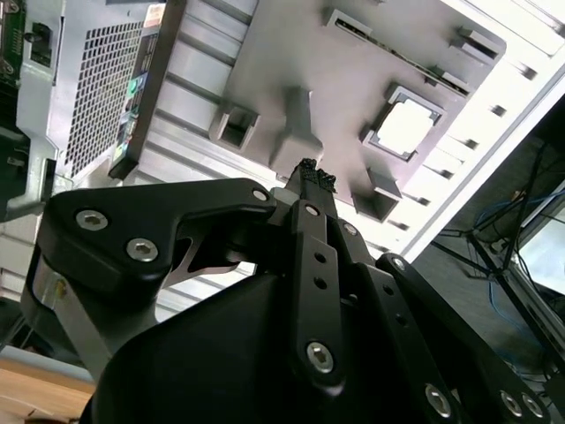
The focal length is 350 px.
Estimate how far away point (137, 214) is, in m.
0.082
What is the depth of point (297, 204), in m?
0.121
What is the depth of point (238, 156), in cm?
38.5
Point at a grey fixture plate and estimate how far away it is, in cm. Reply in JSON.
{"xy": [289, 50], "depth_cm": 32.1}
